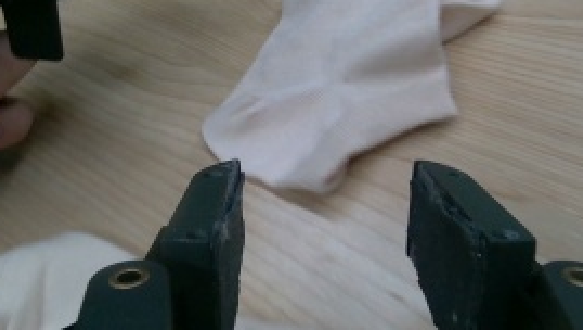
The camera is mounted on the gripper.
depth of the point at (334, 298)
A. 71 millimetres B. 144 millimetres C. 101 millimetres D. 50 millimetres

B.

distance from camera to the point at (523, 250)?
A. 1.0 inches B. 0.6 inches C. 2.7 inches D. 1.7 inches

C.

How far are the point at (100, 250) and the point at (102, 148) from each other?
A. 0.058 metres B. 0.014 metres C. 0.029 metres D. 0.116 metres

A.

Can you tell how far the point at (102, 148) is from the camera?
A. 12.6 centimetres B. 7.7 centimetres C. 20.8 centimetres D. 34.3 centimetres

C.

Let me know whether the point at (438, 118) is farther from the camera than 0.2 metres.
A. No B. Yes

A.

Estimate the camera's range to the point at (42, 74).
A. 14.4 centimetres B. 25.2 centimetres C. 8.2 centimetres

B.

